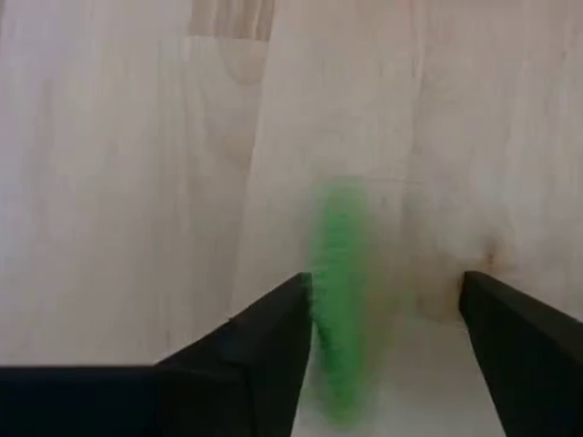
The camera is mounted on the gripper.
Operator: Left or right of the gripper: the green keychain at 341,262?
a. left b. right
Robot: a.
